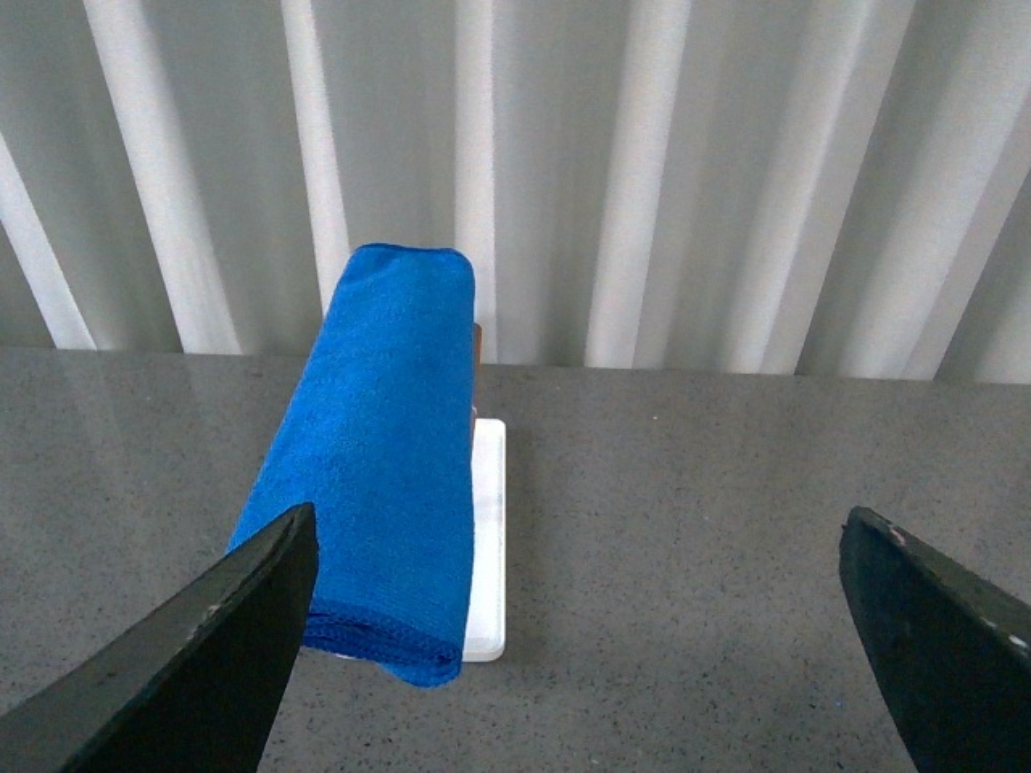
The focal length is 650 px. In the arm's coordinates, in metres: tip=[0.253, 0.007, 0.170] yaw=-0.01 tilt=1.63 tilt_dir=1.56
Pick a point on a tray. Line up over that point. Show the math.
Tray: pixel (488, 549)
Going straight down, the gripper lands: below the image
Offset right in the image ~ -0.021 m
Offset up in the image ~ 0.286 m
Image right, in the arm's axes = (cos(yaw), sin(yaw)) = (cos(-0.01), sin(-0.01)) = (1.000, -0.010)
Image up, in the arm's axes = (-sin(yaw), cos(yaw)) = (0.010, 1.000)
Move = offset right * image right + offset up * image up = -0.021 * (1.000, -0.010) + 0.286 * (0.010, 1.000) = (-0.018, 0.286) m
Target = tip + move = (0.253, 0.007) + (-0.018, 0.286) = (0.235, 0.293) m
Distance to move = sqrt((-0.018)**2 + 0.286**2) = 0.287 m
Lined up to begin with (within 0.02 m)? 0.287 >= 0.02, so no
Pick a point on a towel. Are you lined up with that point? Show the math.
Towel: pixel (377, 451)
Going straight down, the gripper lands: below the image
Offset right in the image ~ -0.072 m
Offset up in the image ~ 0.186 m
Image right, in the arm's axes = (cos(yaw), sin(yaw)) = (cos(-0.01), sin(-0.01)) = (1.000, -0.010)
Image up, in the arm's axes = (-sin(yaw), cos(yaw)) = (0.010, 1.000)
Move = offset right * image right + offset up * image up = -0.072 * (1.000, -0.010) + 0.186 * (0.010, 1.000) = (-0.070, 0.187) m
Target = tip + move = (0.253, 0.007) + (-0.070, 0.187) = (0.183, 0.194) m
Distance to move = sqrt((-0.070)**2 + 0.187**2) = 0.200 m
Lined up (within 0.02 m)? 0.200 >= 0.02, so no
